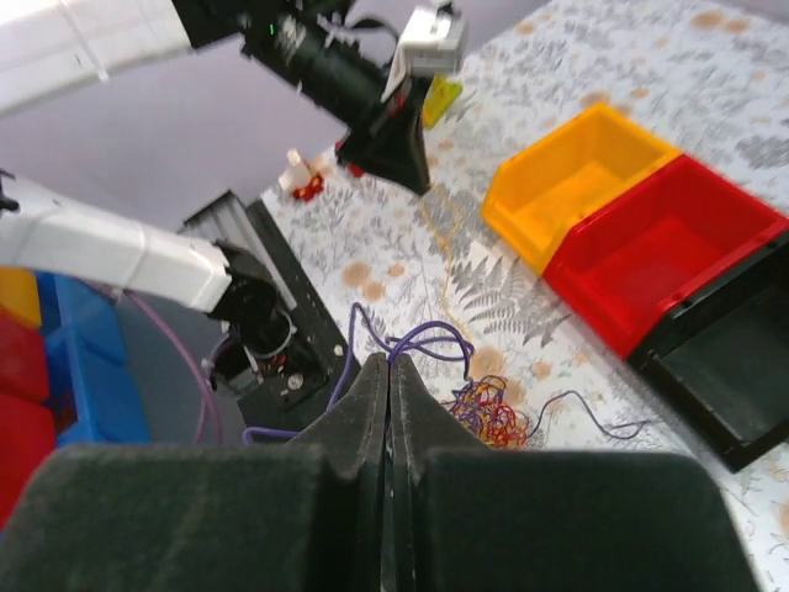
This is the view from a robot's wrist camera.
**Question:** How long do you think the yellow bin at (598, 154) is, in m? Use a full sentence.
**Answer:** The physical length of the yellow bin at (598, 154) comes to roughly 0.180 m.

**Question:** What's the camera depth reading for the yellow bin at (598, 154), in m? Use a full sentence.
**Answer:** Judging by eye, the yellow bin at (598, 154) is 0.584 m from the camera.

